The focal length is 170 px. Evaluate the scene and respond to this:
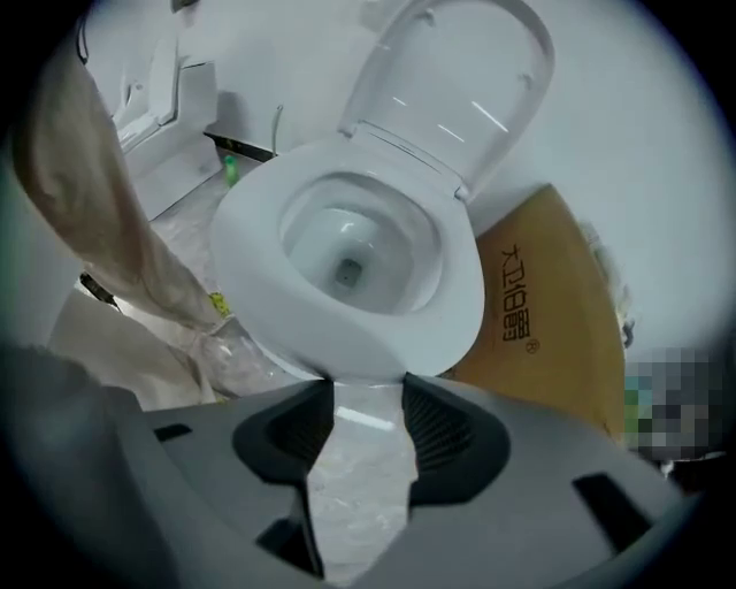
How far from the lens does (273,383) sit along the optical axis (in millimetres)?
483

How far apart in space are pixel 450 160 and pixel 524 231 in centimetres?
34.9

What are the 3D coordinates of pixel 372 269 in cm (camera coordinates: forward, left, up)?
(53.4, -0.8, 6.8)

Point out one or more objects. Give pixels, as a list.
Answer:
- broad white ring (346,247)

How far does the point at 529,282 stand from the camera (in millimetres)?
361

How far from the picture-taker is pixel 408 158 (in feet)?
1.139

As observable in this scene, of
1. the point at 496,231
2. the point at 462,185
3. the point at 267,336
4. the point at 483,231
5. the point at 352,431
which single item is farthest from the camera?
the point at 483,231

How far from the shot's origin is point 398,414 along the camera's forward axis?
1.880ft

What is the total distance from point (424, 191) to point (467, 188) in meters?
0.147

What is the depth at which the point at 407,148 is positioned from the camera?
0.341 metres

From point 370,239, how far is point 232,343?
1.857 feet

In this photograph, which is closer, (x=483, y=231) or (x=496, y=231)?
(x=496, y=231)

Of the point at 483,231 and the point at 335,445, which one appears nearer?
the point at 335,445

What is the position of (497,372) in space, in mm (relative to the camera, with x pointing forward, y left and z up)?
(337, -307, -194)

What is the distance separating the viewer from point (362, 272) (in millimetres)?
552

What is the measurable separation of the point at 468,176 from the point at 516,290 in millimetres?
333

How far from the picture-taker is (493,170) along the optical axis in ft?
1.027

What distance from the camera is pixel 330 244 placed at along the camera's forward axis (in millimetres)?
482
